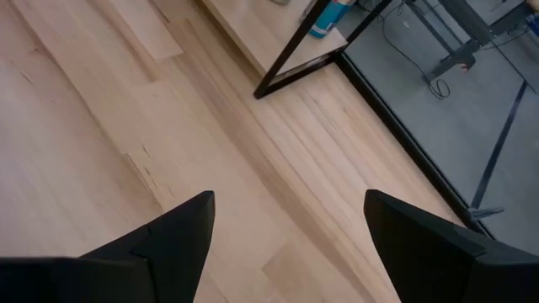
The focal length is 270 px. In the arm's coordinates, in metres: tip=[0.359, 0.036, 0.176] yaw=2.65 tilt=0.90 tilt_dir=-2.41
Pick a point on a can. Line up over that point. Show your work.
Can: at (324, 26)
Spot straight below the gripper: (198, 252)
Offset right in the picture ≈ 0.135 m
Offset up in the picture ≈ 0.317 m
Picture right, in the arm's axes = (cos(yaw), sin(yaw)) = (cos(2.65), sin(2.65)) = (-0.882, 0.472)
Picture up, in the arm's axes = (-sin(yaw), cos(yaw)) = (-0.472, -0.882)
Move = offset right × picture right + offset up × picture up = 0.135 × (-0.882, 0.472) + 0.317 × (-0.472, -0.882) = (-0.269, -0.216) m
Target = tip + move = (0.359, 0.036) + (-0.269, -0.216) = (0.090, -0.180) m
Distance to move = √((-0.269)² + (-0.216)²) = 0.345 m
Lined up to begin with (within 0.02 m)? 0.345 ≥ 0.02, so no
